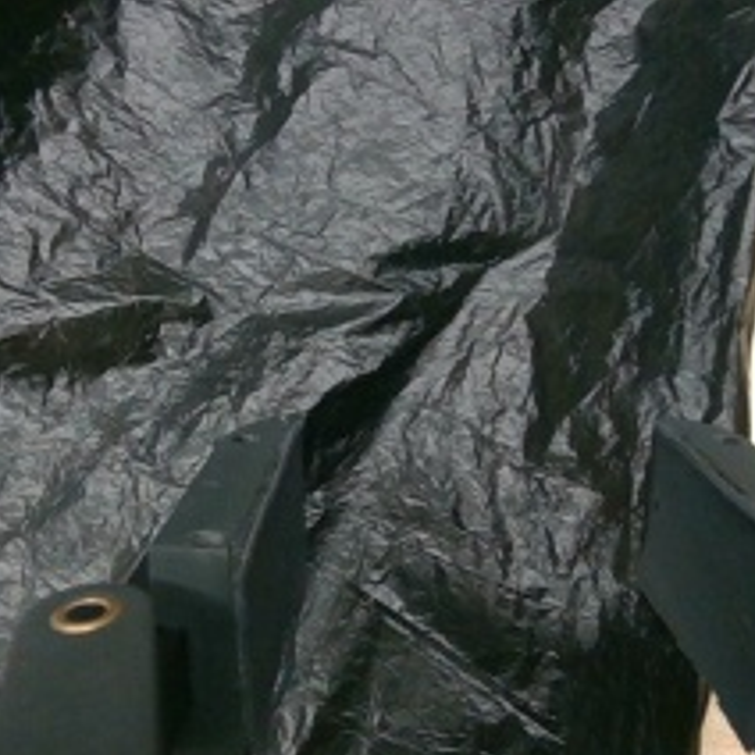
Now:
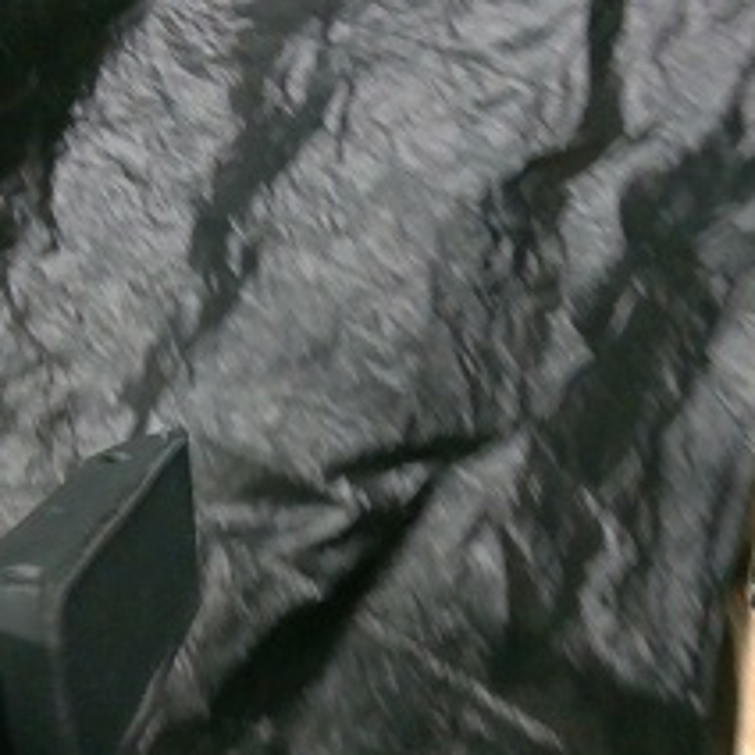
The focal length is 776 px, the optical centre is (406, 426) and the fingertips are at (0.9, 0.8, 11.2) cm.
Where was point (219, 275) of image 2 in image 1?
[271, 95]
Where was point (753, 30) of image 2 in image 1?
out of view
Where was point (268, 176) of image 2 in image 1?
[316, 9]
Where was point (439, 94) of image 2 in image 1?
out of view
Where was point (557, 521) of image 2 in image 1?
[585, 304]
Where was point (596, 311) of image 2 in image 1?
[615, 122]
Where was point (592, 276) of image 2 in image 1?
[612, 95]
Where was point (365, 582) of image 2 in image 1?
[411, 358]
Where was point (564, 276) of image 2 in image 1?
[587, 95]
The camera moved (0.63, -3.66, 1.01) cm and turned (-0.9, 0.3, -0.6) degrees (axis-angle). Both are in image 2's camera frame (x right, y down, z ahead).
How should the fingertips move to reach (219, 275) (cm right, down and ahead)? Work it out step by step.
Same point in image 1: (271, 95)
Lens distortion: small
With the camera's turn undone = (271, 95) rotated by (0.9, -0.3, 0.6) degrees = (269, 79)
Disparity in y = 79 - 275 = -196 px
Pixels from centre = 79 - 426 = -347 px
Depth = (focal length · move down - pixels from centre · move ahead) / disparity = (776 · (-3.66) - (-347) · 1.01) / (-196) = (-2840.16 - (-350.47)) / (-196) = -2489.69 / (-196) = 12.7 cm
Right of the camera = (x - centre x) · depth / focal length = (219 - 406) · 12.7 / 776 = -3.1 cm
Down from the camera = (y - centre y) · depth / focal length = (275 - 426) · 12.7 / 776 = -2.5 cm
Offset = (right, down, depth) - fingertips = (-3.1, -2.5, 12.7) - (0.9, 0.8, 11.2) = (-4.0, -3.3, 1.5) cm
Between the fingers? no
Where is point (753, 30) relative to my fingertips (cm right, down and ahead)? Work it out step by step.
Same point in image 1: out of view, so can't triangulate
Depth by eye ≈ 12.6 cm
Right of the camera = (x - centre x) · depth / focal length = (753 - 406) · 12.6 / 776 = 5.6 cm
Down from the camera = (y - centre y) · depth / focal length = (30 - 426) · 12.6 / 776 = -6.4 cm
Offset = (right, down, depth) - fingertips = (5.6, -6.4, 12.6) - (0.9, 0.8, 11.2) = (4.7, -7.2, 1.4) cm
Between the fingers? no
